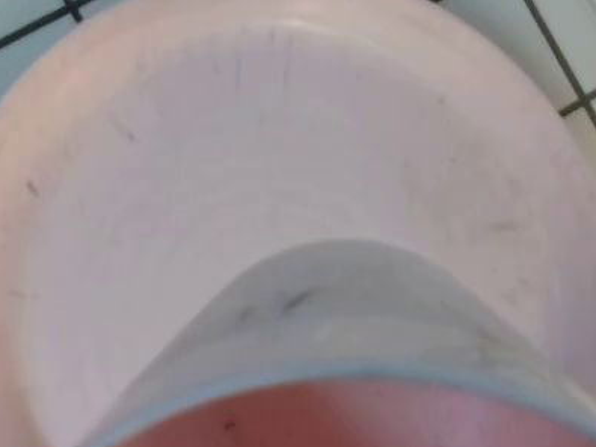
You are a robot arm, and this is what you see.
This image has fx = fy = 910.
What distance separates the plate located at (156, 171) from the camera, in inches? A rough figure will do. 11 in
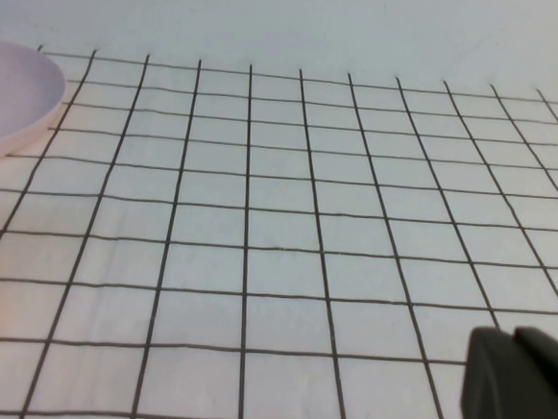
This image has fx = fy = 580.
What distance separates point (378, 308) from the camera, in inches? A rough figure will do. 14 in
